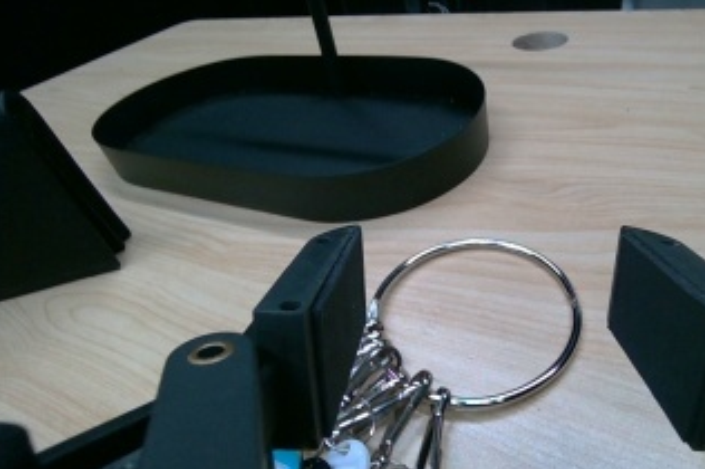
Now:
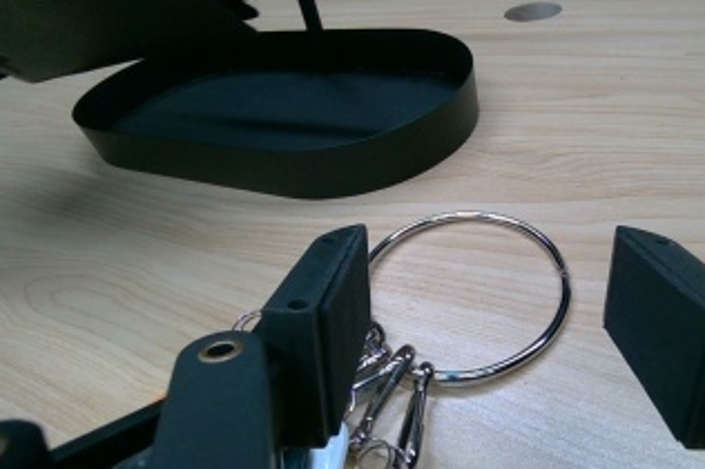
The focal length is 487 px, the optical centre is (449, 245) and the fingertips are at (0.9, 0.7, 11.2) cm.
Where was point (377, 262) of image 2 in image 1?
[392, 287]
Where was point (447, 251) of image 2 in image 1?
[460, 277]
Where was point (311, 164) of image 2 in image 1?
[328, 188]
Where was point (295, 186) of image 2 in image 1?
[310, 208]
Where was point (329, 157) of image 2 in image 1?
[346, 182]
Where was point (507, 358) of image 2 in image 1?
[521, 385]
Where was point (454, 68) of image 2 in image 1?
[465, 96]
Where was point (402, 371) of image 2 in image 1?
[420, 396]
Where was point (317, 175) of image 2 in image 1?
[332, 198]
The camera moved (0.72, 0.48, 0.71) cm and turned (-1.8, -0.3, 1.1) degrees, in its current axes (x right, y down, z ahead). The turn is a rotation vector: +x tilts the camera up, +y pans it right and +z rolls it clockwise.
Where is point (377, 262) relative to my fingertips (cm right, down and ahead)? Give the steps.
Same point in image 1: (392, 287)
Lens distortion: small
Without the rotation = (392, 287) rotated by (1.8, 0.3, -1.1) degrees = (395, 273)
Parallax in x = 395 - 377 = 18 px
Pixels from centre = 395 - 449 = -54 px
Depth = (focal length * move right - pixels from centre * move ahead) / parallax = (487 * 0.72 - (-54) * 0.71) / 18 = (350.64 - (-38.34)) / 18 = 388.98 / 18 = 21.6 cm
Right of the camera = (x - centre x) * depth / focal length = (377 - 449) * 21.6 / 487 = -3.2 cm
Down from the camera = (y - centre y) * depth / focal length = (262 - 245) * 21.6 / 487 = 0.8 cm
From the fingertips = (right, down, depth) - fingertips = (-3.2, 0.8, 21.6) - (0.9, 0.7, 11.2) = (-4.1, 0.1, 10.4) cm
Would closing now pinch that exact spot? no
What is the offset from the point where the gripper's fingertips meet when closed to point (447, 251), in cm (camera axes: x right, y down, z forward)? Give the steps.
Same point in image 1: (460, 277)
Lens distortion: small
Without the rotation = (460, 277) rotated by (1.8, 0.3, -1.1) degrees = (463, 261)
Parallax in x = 463 - 447 = 16 px
Pixels from centre = 463 - 449 = 14 px
Depth = (focal length * move right - pixels from centre * move ahead) / parallax = (487 * 0.72 - 14 * 0.71) / 16 = (350.64 - 9.94) / 16 = 340.7 / 16 = 21.3 cm
Right of the camera = (x - centre x) * depth / focal length = (447 - 449) * 21.3 / 487 = -0.1 cm
Down from the camera = (y - centre y) * depth / focal length = (251 - 245) * 21.3 / 487 = 0.3 cm
From the fingertips = (right, down, depth) - fingertips = (-0.1, 0.3, 21.3) - (0.9, 0.7, 11.2) = (-1.0, -0.4, 10.1) cm
Would closing now pinch that exact spot? no
